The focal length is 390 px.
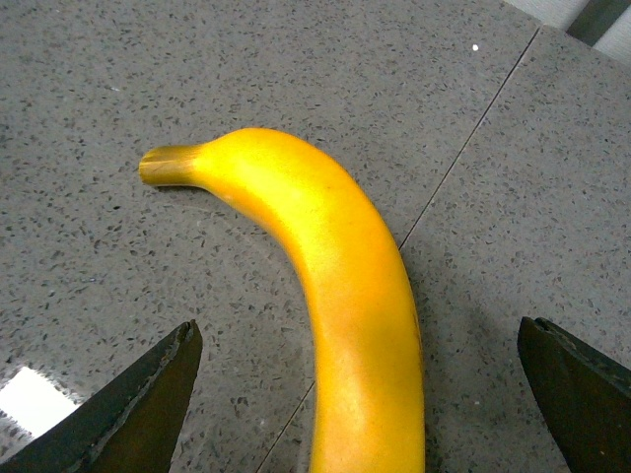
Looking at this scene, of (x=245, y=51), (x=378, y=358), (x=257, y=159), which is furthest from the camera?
(x=245, y=51)

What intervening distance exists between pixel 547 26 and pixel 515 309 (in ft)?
0.592

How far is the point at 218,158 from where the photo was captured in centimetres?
14.8

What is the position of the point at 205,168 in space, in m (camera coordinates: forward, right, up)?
(0.150, -0.042, 0.028)

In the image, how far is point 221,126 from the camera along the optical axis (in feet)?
0.600

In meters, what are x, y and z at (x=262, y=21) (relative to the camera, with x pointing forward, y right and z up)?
(0.212, -0.029, 0.120)

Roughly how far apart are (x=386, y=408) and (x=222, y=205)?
104 millimetres

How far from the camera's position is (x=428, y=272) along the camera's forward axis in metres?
0.164

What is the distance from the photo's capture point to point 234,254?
15.9cm

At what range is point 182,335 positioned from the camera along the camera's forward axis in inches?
3.63

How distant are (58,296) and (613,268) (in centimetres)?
23.1

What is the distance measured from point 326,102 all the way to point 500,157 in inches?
3.51

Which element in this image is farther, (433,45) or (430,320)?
(433,45)

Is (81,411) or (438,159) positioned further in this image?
(438,159)

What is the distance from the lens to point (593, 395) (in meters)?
0.076

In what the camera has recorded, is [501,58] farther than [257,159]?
Yes

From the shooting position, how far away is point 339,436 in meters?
0.107

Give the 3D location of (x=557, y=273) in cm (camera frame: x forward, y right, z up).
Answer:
(16.9, 10.5, -1.4)

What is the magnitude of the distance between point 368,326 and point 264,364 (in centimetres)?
4.9

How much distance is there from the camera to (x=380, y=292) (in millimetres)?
121

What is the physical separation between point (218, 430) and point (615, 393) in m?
0.116

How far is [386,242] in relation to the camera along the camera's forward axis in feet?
0.425

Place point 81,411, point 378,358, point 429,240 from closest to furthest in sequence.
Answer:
point 81,411, point 378,358, point 429,240
